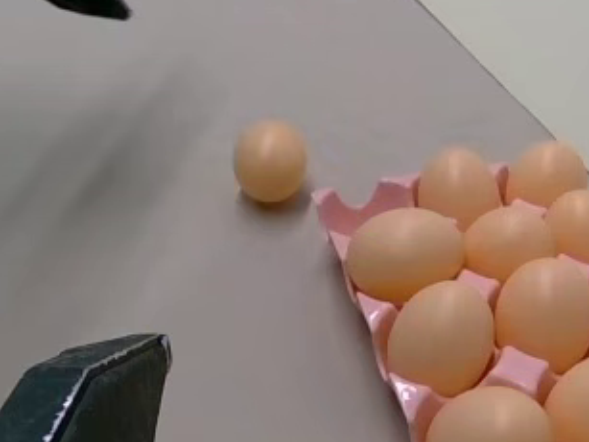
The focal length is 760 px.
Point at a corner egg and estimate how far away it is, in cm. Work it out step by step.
Position in the image: (405, 248)
Edge pixels: (352, 277), (453, 226)
Apparent size = √((453 − 352)² + (277 − 226)²) = 113 px
Physical size ≈ 5.1 cm
Depth = focal length × physical size ÷ apparent size = 760 × 5.1 ÷ 113 = 34.3 cm
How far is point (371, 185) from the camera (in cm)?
43.1
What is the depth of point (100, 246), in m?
0.374
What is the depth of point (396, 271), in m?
0.316
